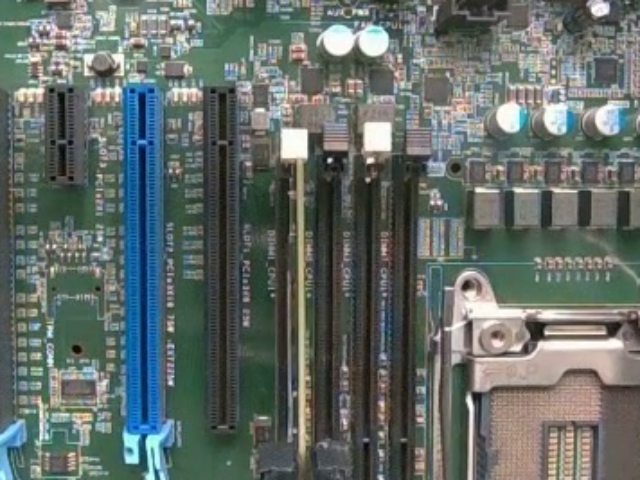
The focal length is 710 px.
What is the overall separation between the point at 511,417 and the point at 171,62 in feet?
0.437

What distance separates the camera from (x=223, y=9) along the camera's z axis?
7.36 inches

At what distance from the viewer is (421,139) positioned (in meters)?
0.175

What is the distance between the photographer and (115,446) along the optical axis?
191mm

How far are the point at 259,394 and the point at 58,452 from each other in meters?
0.058

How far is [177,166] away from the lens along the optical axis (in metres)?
0.188

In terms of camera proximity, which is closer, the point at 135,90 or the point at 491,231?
the point at 135,90

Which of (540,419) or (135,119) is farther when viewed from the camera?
(540,419)

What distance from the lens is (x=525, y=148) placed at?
0.647ft

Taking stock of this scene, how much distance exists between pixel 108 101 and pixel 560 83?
0.122 m

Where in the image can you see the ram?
(297, 311)

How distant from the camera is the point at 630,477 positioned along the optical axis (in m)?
0.203

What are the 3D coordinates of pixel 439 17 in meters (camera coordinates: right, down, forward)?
(0.031, -0.059, 0.189)

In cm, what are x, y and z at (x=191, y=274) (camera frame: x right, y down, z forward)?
(-3.5, 0.9, 19.0)

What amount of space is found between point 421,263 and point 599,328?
0.051 meters

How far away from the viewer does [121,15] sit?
184mm

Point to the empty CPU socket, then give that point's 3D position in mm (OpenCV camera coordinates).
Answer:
[568, 446], at (68, 57, 201)

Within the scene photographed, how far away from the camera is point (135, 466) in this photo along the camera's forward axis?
0.192 metres
